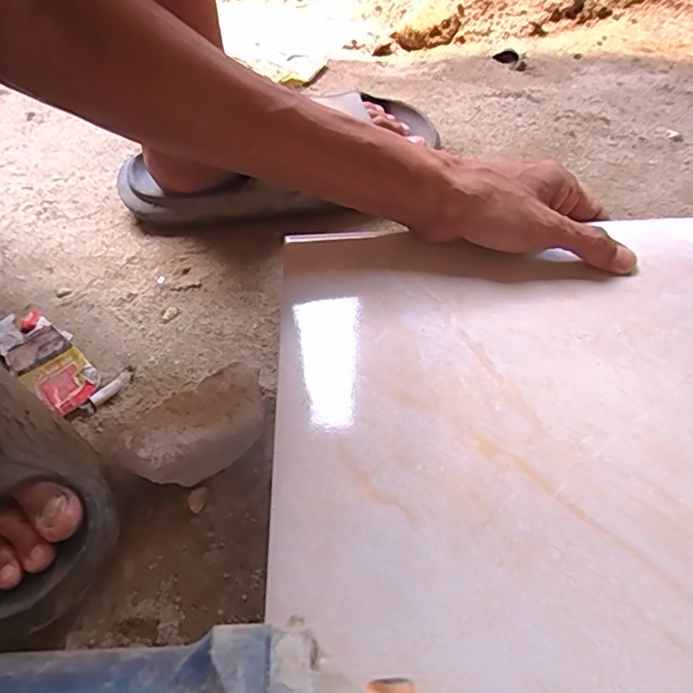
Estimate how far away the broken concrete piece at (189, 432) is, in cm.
36.3
